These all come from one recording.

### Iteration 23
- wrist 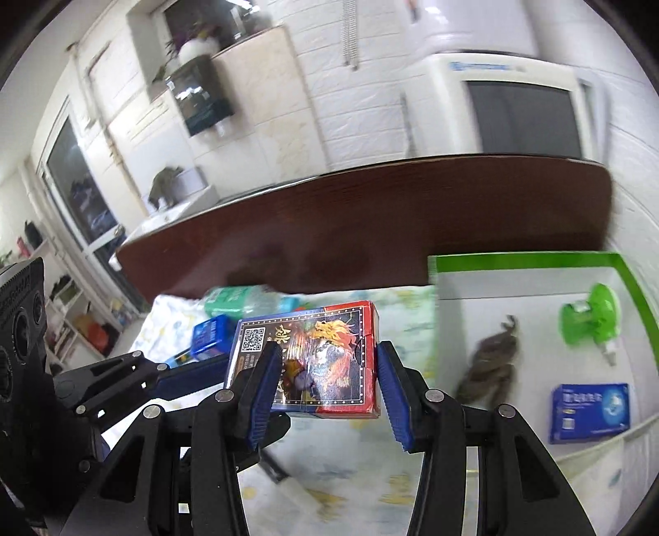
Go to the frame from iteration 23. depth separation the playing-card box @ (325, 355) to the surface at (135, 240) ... 23 centimeters

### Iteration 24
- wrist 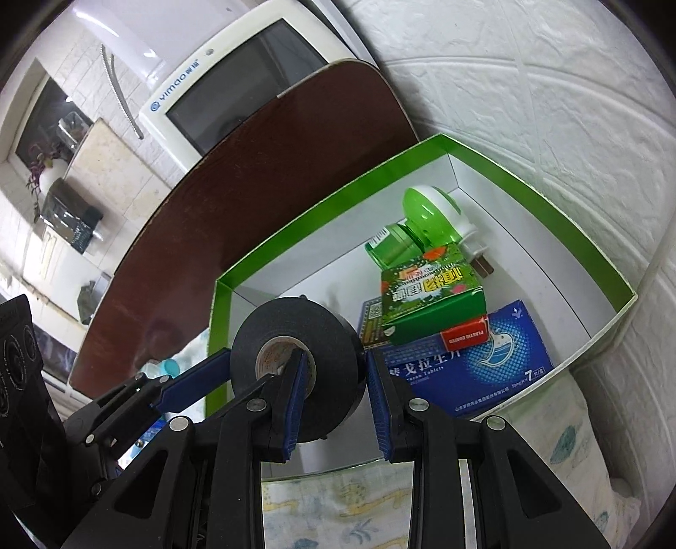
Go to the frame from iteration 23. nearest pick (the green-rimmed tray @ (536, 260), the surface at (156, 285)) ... the green-rimmed tray @ (536, 260)

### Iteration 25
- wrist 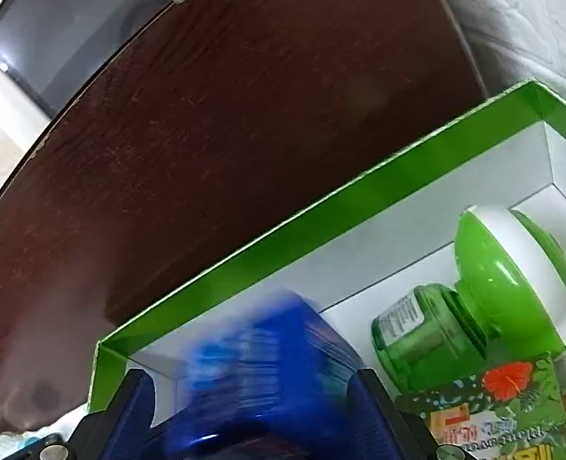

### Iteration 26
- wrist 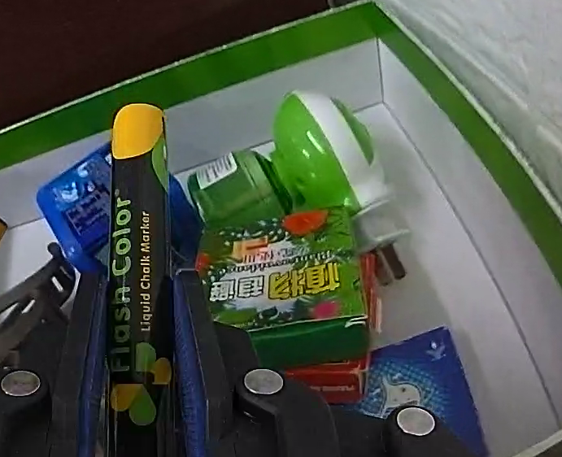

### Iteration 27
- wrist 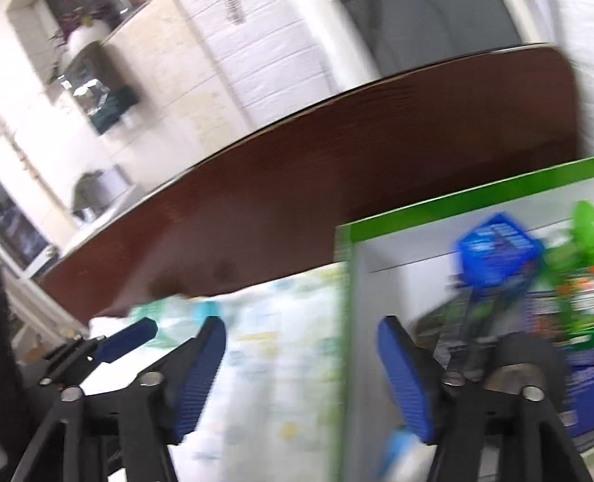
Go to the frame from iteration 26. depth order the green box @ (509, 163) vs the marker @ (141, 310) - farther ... the green box
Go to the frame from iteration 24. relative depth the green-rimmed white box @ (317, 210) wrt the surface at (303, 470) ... 6 centimeters
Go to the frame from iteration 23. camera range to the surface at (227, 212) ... 27 centimeters
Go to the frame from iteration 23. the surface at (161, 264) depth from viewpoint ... 37 centimeters
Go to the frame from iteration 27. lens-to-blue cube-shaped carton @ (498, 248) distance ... 17 centimeters
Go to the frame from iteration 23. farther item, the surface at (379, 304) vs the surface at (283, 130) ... the surface at (283, 130)
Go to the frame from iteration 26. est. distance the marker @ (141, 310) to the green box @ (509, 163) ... 13 centimeters
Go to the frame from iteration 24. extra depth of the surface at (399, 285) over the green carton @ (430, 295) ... 2 centimeters
